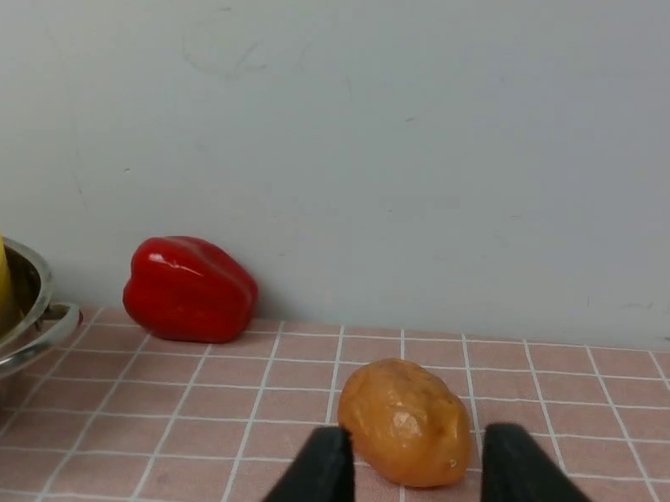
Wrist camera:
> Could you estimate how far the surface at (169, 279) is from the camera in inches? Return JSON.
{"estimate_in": 21.7}
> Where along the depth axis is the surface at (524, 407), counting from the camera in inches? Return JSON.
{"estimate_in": 19.4}
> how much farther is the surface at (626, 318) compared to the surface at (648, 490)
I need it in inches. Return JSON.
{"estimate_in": 6.5}
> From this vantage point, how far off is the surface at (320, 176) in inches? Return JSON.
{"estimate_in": 22.6}
